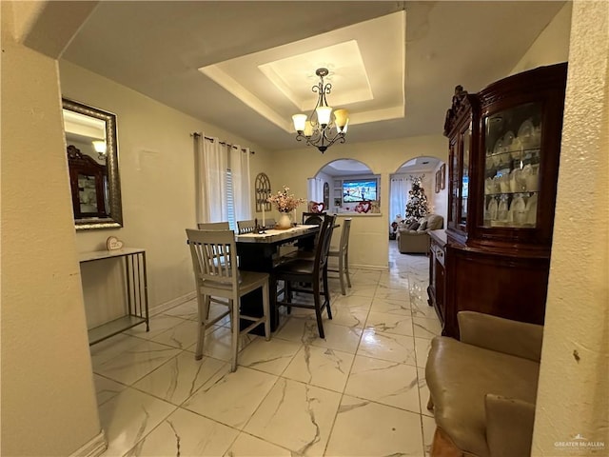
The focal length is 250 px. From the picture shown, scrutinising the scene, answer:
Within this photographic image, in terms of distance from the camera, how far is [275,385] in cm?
165

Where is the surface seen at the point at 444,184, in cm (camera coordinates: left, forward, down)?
(-307, 548, -97)

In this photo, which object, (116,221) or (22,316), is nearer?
(22,316)

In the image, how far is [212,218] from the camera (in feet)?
11.3

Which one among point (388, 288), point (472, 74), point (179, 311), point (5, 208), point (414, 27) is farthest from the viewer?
point (388, 288)

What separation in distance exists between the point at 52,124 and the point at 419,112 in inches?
136

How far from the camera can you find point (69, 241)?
3.57 ft

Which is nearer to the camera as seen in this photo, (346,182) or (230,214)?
(230,214)

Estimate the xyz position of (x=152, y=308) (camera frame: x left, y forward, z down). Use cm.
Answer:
(169, 278, 89)

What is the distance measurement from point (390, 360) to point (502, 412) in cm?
129

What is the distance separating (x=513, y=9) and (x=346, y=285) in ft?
10.5

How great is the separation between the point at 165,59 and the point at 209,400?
256 centimetres

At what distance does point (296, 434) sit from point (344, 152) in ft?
13.9

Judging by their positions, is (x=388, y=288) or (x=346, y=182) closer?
(x=388, y=288)

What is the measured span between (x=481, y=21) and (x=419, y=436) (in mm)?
2481

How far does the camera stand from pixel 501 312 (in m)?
1.64

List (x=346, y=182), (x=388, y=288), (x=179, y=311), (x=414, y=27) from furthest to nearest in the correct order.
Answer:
(x=346, y=182), (x=388, y=288), (x=179, y=311), (x=414, y=27)

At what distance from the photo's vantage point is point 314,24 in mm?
1664

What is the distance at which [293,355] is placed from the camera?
78.0 inches

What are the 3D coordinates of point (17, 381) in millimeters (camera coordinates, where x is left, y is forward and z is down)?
(1074, 936, 572)

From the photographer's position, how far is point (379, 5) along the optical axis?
150 centimetres

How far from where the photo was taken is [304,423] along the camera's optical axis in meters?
1.36

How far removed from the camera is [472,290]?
175 centimetres
